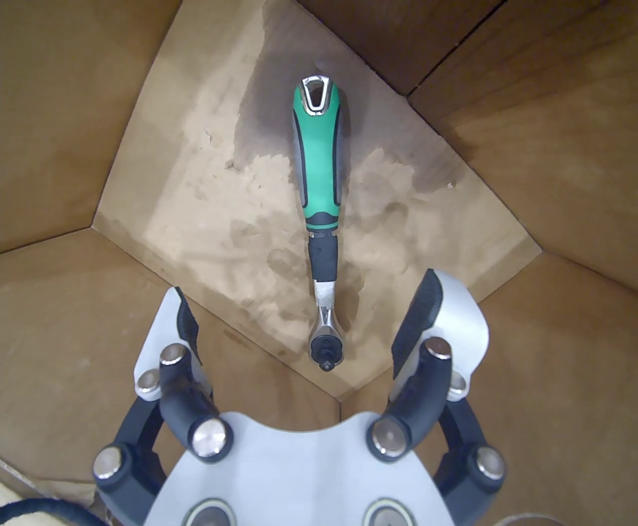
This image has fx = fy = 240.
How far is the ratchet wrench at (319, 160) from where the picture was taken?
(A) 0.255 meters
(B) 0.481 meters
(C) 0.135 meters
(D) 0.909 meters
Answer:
C
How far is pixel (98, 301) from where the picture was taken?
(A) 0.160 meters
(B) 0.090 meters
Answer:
A
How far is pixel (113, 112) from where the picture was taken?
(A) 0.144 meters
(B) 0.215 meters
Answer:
A
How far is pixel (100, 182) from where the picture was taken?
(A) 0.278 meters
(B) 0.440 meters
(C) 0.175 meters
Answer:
C
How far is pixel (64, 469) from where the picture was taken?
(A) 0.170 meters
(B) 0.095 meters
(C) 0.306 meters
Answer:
B
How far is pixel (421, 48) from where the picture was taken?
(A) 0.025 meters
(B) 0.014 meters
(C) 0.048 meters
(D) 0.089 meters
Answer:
D
